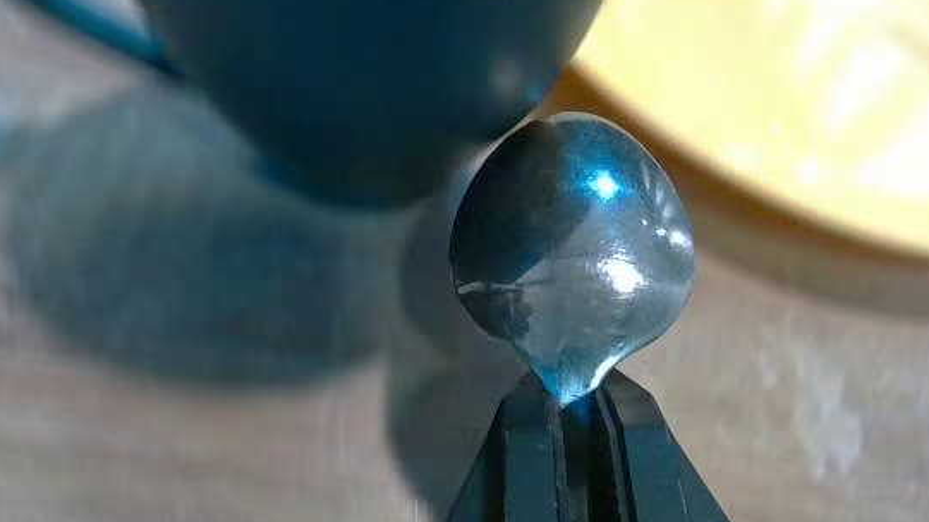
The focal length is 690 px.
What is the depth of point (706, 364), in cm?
15.1
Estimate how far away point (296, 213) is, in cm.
15.4
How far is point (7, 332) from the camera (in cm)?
12.2
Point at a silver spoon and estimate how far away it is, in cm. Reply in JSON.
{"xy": [576, 258], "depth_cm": 10.4}
